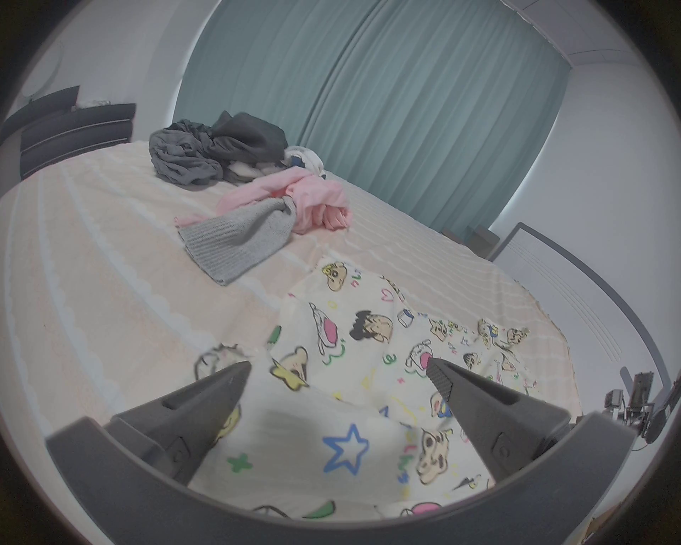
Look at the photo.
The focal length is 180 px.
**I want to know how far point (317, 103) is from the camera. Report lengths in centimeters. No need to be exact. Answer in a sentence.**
Along the camera's viewing axis, point (317, 103) is 105 cm out.

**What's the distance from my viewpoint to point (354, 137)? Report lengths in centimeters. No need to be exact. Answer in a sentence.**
From the viewpoint of this photo, point (354, 137) is 118 cm away.

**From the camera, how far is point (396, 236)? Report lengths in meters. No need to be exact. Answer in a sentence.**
Point (396, 236) is at a depth of 0.59 m.

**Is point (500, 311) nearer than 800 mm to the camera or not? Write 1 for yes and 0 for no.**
1

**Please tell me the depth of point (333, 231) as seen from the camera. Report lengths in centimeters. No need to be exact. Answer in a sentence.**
Point (333, 231) sits 38 cm from the camera.

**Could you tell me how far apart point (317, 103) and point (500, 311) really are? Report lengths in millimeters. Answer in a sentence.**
In the real scene, point (317, 103) and point (500, 311) are separated by 1649 mm, point to point.

